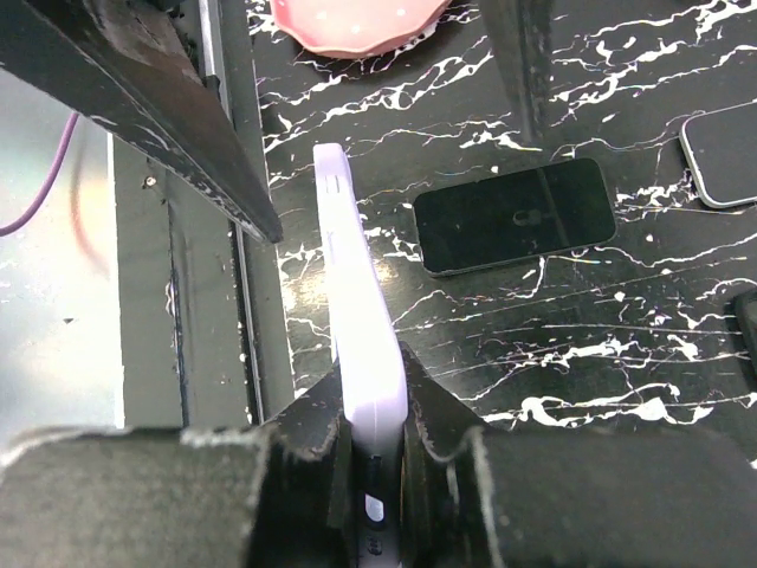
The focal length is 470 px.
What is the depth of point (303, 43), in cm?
42.0
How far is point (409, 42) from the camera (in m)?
0.419
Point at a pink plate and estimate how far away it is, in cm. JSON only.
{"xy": [335, 28], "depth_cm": 43.2}
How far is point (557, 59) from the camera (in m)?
0.382
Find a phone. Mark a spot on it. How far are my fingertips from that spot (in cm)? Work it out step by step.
Where the fingertips would meet: at (377, 349), depth ~ 14.9 cm
Phone: at (548, 210), depth ~ 34.9 cm
Ahead = object depth - fingertip depth = 34.9 - 14.9 = 20.0 cm
Right of the fingertips ~ 12.7 cm
Down from the fingertips ~ -7.9 cm
Total distance = sqrt(ahead**2 + right**2 + down**2) = sqrt(20.0**2 + 12.7**2 + (-7.9)**2) = 25.0 cm
